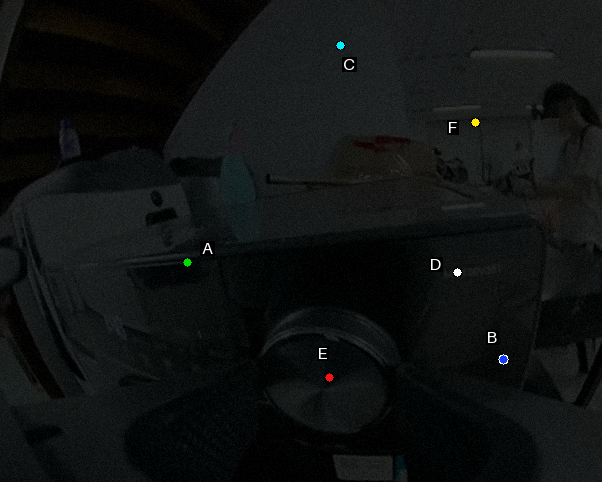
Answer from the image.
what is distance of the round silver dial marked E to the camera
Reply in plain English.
Its depth is about 86 mm.

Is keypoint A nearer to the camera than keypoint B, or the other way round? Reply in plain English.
Keypoint B is closest.

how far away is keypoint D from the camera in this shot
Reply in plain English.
Maybe 86 mm.

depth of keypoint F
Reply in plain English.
The camera is 4911 mm from keypoint F.

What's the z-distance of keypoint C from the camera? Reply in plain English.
It's roughly 1325 mm from the lens.

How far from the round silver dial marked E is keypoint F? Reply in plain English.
That's roughly 7233 mm.

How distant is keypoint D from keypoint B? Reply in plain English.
roughly 58 mm

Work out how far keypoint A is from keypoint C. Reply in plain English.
About 1787 mm apart.

